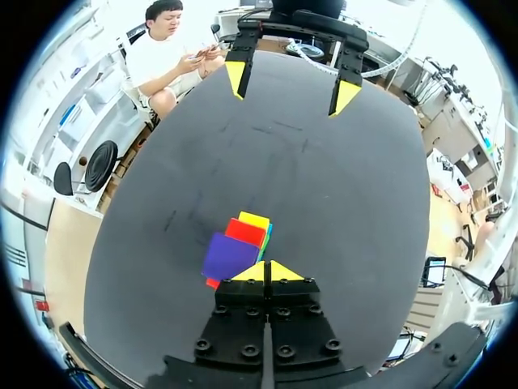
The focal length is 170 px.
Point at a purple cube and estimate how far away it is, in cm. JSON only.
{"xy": [229, 257], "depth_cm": 12.7}
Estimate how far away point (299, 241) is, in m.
0.249
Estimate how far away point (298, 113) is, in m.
0.336
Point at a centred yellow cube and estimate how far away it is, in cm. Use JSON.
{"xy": [252, 218], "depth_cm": 17.4}
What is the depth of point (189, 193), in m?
0.273
